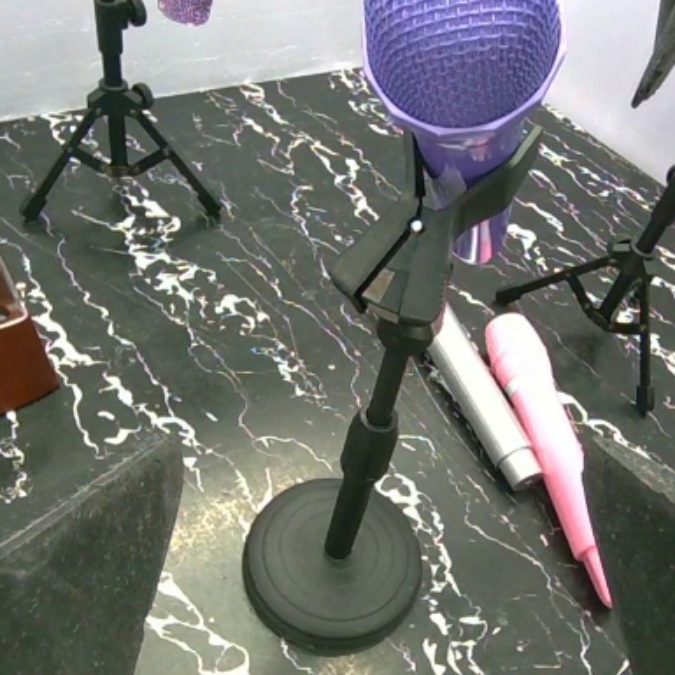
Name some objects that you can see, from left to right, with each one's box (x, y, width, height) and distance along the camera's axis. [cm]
- black round base: [244, 480, 179, 176], 39.5 cm
- black tripod: [244, 130, 296, 524], 41.0 cm
- silver cylinder: [430, 305, 112, 186], 51.7 cm
- pink microphone: [486, 314, 126, 293], 53.1 cm

